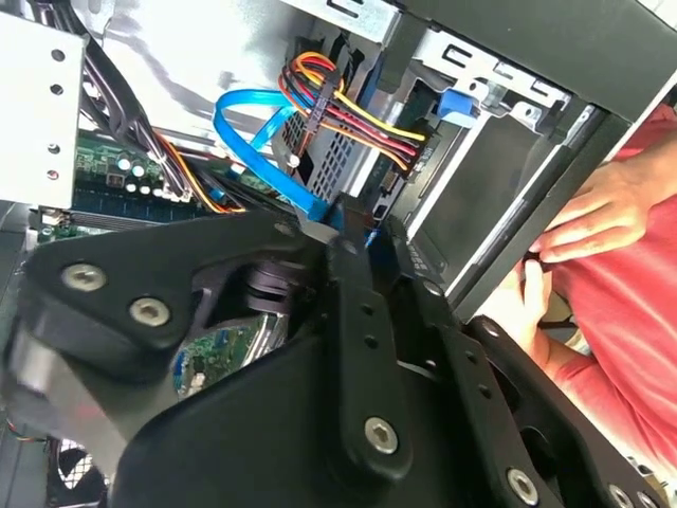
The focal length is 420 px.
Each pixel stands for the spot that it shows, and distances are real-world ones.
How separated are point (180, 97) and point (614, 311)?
643 mm

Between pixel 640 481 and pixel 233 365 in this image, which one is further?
pixel 233 365

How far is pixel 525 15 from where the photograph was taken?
143mm

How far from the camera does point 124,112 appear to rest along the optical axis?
0.174 m

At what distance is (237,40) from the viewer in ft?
0.917

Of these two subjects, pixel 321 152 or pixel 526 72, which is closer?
pixel 526 72

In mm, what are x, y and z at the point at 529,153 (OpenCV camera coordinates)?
(102, -52, 221)

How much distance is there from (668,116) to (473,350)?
2.793 feet

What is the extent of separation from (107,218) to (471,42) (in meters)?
0.252

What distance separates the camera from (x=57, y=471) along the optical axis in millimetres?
322

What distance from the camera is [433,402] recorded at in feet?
0.277

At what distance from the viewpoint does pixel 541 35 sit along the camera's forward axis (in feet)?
0.492

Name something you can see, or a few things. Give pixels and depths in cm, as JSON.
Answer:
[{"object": "red sleeve", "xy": [635, 319], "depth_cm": 58.9}]

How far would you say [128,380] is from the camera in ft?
0.216

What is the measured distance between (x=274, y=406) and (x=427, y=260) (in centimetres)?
23.2

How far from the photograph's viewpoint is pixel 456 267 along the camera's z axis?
0.813 ft

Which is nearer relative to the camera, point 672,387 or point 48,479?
point 48,479

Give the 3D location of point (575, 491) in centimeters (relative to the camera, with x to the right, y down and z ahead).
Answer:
(4.5, 4.5, 7.9)
